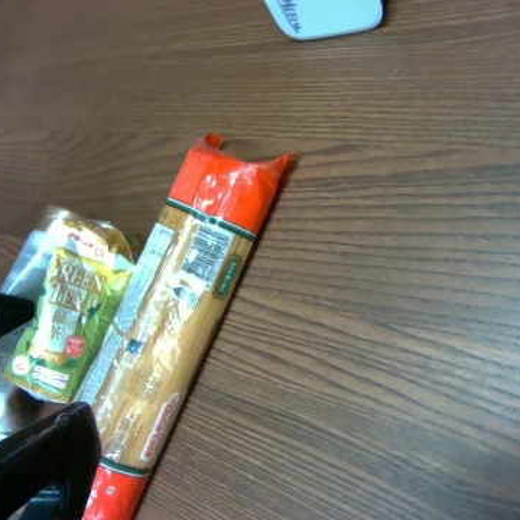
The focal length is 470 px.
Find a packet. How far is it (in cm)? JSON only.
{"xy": [88, 273], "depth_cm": 35.6}
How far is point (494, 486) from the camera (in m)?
0.245
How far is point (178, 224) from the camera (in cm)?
33.7
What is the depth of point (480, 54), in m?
0.317
